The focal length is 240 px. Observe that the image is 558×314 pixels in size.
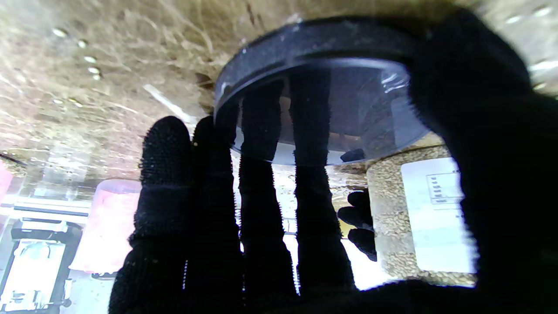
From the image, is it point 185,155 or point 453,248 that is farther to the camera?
point 453,248

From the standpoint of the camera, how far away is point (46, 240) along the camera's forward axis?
481 millimetres

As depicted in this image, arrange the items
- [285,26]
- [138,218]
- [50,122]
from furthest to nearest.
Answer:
[50,122] → [138,218] → [285,26]

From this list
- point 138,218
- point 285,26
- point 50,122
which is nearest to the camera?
point 285,26

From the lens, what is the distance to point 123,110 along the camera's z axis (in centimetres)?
11.0

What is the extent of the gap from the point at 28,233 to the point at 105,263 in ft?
1.470

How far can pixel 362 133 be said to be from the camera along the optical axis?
0.102 metres

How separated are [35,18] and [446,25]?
0.112 metres

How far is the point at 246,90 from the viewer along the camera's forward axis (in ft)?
0.250

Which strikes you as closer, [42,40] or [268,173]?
[42,40]

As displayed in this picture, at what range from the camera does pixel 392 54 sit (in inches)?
2.53

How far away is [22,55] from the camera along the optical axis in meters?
0.079

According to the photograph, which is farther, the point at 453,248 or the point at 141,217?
the point at 453,248

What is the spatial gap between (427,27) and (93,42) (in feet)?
0.326

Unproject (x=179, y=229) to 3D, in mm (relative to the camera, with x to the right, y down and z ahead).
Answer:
(-33, 27, 87)

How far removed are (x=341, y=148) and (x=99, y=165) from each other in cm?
18.8

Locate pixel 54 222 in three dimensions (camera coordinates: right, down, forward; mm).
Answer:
(-458, 141, 496)

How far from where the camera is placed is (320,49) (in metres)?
0.064

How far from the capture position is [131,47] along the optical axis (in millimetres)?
75

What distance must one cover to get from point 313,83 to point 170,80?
54 millimetres

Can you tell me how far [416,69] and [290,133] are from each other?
2.03 inches

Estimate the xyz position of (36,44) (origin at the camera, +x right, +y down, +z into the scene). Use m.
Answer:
(-0.075, -0.036, 0.074)

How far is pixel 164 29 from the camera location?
6.9 centimetres
